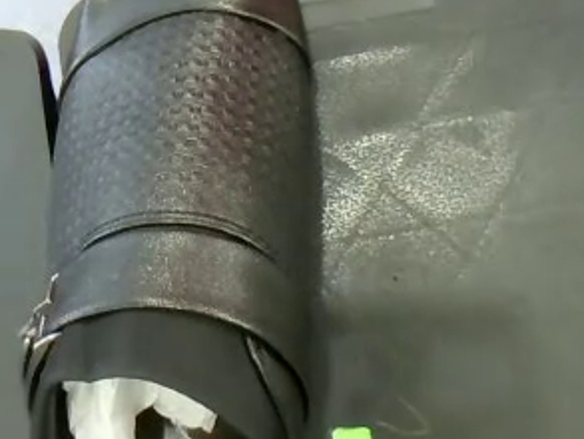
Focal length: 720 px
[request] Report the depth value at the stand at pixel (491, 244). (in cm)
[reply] 24.0 centimeters
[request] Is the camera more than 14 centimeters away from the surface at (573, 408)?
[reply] Yes
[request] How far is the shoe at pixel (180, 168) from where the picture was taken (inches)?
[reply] 7.1 inches
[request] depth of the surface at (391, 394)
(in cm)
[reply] 24.2 centimeters
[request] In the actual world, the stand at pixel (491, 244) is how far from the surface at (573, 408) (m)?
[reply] 0.065 meters
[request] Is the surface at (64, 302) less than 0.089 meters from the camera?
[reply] No
